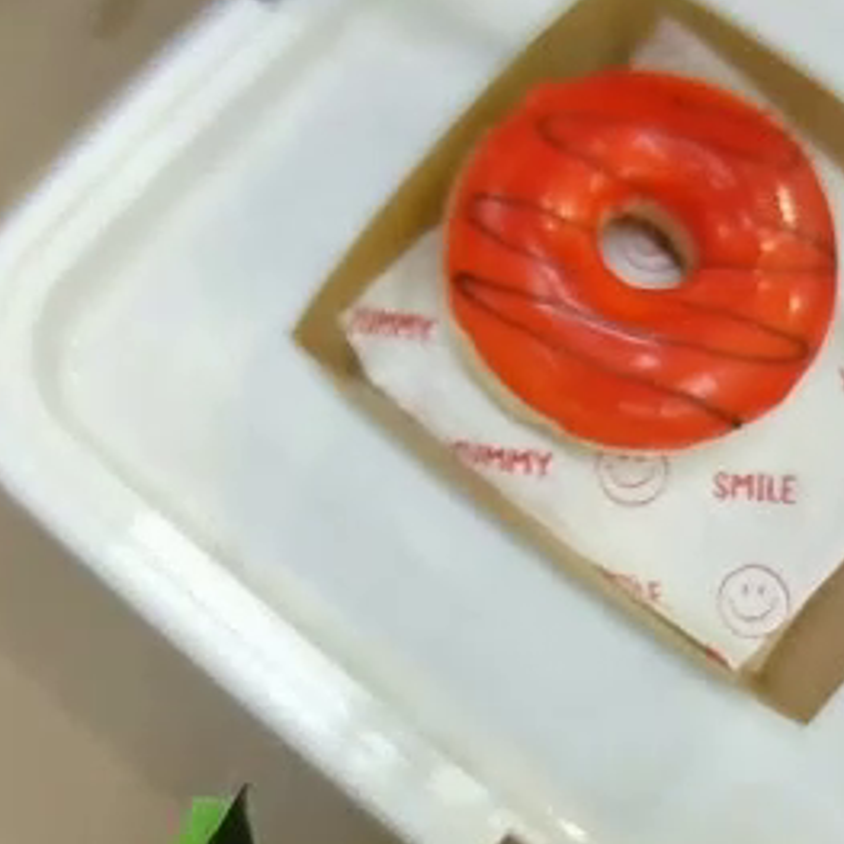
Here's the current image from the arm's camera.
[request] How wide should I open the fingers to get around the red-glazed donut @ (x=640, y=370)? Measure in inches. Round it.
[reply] Roughly 4 inches
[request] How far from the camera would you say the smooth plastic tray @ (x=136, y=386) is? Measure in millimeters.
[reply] Roughly 265 millimeters
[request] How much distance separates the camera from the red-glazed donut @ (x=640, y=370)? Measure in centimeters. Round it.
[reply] Roughly 25 centimeters
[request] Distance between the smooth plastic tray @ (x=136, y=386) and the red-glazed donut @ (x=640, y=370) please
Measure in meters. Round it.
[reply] Roughly 0.12 meters
